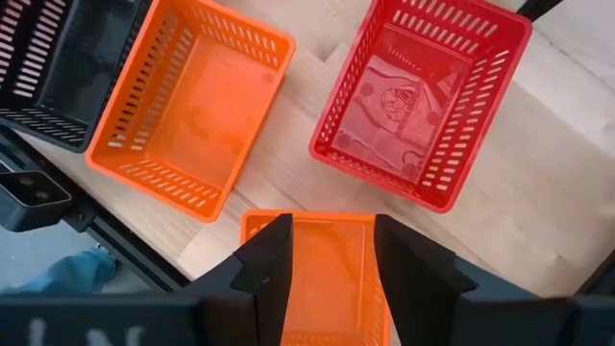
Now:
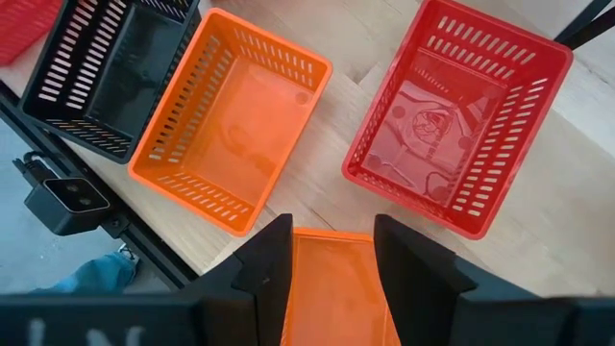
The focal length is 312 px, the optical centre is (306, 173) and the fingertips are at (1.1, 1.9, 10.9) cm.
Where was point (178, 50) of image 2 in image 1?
[132, 29]
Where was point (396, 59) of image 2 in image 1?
[359, 34]
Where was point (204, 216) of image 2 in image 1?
[171, 203]
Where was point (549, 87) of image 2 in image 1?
[510, 59]
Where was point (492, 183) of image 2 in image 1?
[458, 156]
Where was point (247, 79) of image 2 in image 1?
[210, 59]
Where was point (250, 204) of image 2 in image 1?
[218, 188]
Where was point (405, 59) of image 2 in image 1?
[369, 34]
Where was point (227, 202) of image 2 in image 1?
[195, 188]
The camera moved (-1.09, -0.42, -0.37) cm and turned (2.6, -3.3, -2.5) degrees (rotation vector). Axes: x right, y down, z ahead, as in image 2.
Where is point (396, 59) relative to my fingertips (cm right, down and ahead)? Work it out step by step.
Same point in image 1: (359, 34)
Lens distortion: small
With the camera's turn undone = (359, 34) rotated by (-2.6, 3.3, 2.5) degrees = (382, 52)
Disparity in x = 382 - 396 = -14 px
Pixels from centre = 382 - 306 = 76 px
Depth = (focal length · move right - pixels from centre · move ahead) / disparity = (312 · (-1.09) - 76 · (-0.37)) / (-14) = (-340.08 - (-28.12)) / (-14) = -311.96 / (-14) = 22.3 cm
Right of the camera ≈ 6.5 cm
Down from the camera ≈ -8.3 cm
Offset = (right, down, depth) - fingertips = (6.5, -8.3, 22.3) - (1.1, 1.9, 10.9) = (5.4, -10.2, 11.4) cm
Between the fingers? no
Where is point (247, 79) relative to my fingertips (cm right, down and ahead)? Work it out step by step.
Same point in image 1: (210, 59)
Lens distortion: small
With the camera's turn undone = (210, 59) rotated by (-2.6, 3.3, 2.5) degrees = (235, 73)
Disparity in x = 235 - 247 = -12 px
Pixels from centre = 235 - 306 = -71 px
Depth = (focal length · move right - pixels from centre · move ahead) / disparity = (312 · (-1.09) - (-71) · (-0.37)) / (-12) = (-340.08 - 26.27) / (-12) = -366.35 / (-12) = 30.5 cm
Right of the camera = (x - centre x) · depth / focal length = (247 - 306) · 30.5 / 312 = -5.8 cm
Down from the camera = (y - centre y) · depth / focal length = (79 - 173) · 30.5 / 312 = -9.2 cm
Offset = (right, down, depth) - fingertips = (-5.8, -9.2, 30.5) - (1.1, 1.9, 10.9) = (-6.9, -11.1, 19.6) cm
Between the fingers? no
